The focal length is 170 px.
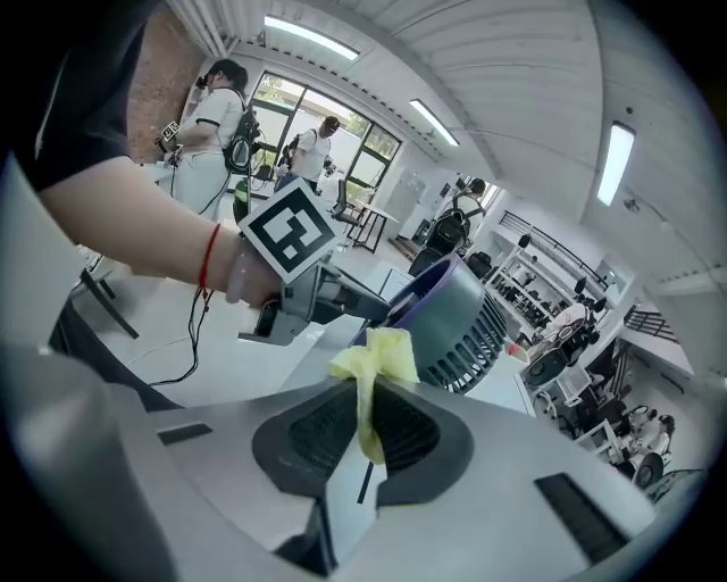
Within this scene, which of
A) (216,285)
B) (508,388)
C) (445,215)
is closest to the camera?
(216,285)

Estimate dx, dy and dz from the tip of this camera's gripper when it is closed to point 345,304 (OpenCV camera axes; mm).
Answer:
(-16, -40, 77)

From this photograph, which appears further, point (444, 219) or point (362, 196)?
point (362, 196)

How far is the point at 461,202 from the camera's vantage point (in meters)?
1.362

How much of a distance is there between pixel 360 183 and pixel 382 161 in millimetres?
804

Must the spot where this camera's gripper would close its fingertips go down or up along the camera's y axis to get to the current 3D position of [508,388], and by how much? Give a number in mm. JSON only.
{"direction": "down", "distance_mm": 211}

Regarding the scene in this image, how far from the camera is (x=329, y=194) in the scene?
3.612m

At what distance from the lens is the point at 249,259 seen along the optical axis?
0.125 meters

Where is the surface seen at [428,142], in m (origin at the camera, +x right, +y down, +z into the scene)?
(1.547, -3.768, 3.374)

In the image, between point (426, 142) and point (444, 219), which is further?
point (426, 142)

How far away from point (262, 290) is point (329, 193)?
13.798 feet

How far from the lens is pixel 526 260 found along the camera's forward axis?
2.224m

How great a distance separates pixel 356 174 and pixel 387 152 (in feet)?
3.299

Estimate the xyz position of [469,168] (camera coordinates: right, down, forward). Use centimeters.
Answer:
(245.4, -296.4, 323.1)

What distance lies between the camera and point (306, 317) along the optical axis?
0.158 metres

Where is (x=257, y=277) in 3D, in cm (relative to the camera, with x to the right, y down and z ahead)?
(-9.7, -1.3, 13.6)

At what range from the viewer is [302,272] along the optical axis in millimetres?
135

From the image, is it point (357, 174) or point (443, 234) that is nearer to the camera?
point (443, 234)

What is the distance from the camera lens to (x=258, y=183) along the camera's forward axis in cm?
297.5

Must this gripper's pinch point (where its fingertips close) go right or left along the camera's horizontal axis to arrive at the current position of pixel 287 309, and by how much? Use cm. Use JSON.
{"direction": "left", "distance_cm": 6.4}

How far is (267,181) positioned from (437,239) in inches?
147.17

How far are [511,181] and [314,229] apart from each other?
455.2 centimetres

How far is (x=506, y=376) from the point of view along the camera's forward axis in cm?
34.2

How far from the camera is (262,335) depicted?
16.2 cm

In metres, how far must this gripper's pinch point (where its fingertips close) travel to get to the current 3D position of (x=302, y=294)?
0.081

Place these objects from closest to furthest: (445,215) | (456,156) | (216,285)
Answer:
(216,285), (445,215), (456,156)

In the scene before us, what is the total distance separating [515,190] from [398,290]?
4.273 meters
